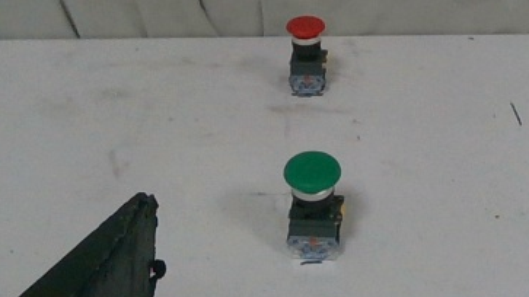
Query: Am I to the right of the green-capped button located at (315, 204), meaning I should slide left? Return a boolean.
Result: True
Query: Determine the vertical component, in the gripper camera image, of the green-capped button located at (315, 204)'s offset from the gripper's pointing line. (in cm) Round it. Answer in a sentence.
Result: From the hand camera's perspective, the green-capped button located at (315, 204) is offset from the gripper centerline by 20 cm down.
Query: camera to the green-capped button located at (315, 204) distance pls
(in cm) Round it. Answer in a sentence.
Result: The camera sees the green-capped button located at (315, 204) at a depth of 39 cm.
